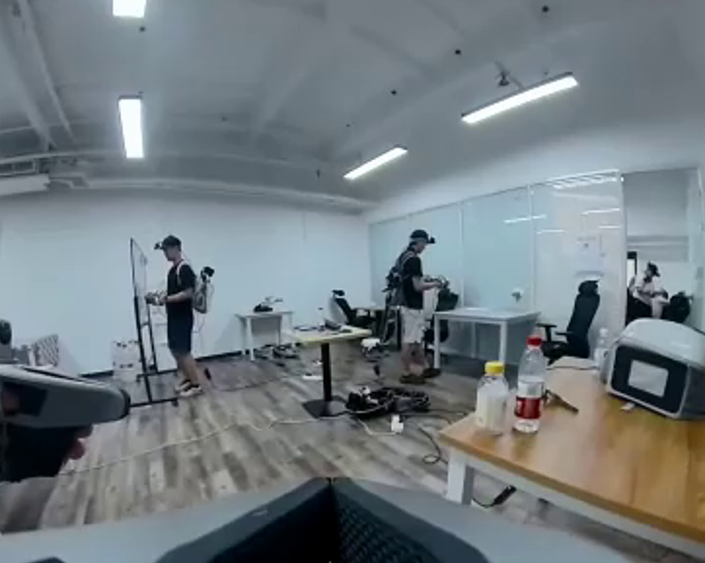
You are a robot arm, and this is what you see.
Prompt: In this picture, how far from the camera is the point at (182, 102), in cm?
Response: It's about 343.6 centimeters away.

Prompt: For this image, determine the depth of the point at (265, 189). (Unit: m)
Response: Maybe 4.804 meters.

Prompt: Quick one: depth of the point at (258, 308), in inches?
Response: I'd estimate 192.8 inches.

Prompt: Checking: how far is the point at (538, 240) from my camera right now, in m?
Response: Somewhere near 3.556 meters.

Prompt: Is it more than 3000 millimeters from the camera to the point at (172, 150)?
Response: Yes.

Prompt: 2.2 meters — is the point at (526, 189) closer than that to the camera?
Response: No.

